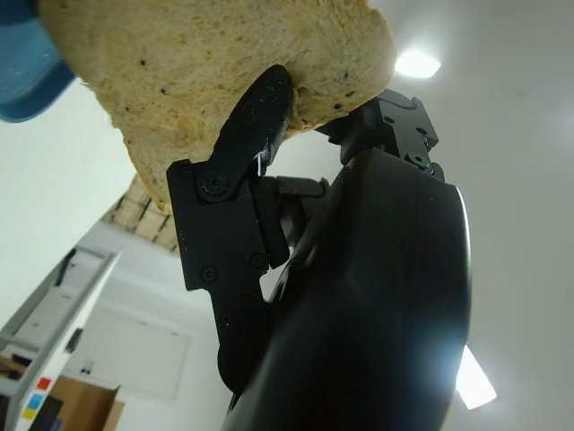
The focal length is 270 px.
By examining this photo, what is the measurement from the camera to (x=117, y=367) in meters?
2.388

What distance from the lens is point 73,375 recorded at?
220.7 centimetres

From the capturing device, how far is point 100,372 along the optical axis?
2.310 metres

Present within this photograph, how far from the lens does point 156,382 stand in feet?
8.028

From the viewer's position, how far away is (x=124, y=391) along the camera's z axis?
7.532 feet

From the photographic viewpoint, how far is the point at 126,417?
7.187 ft
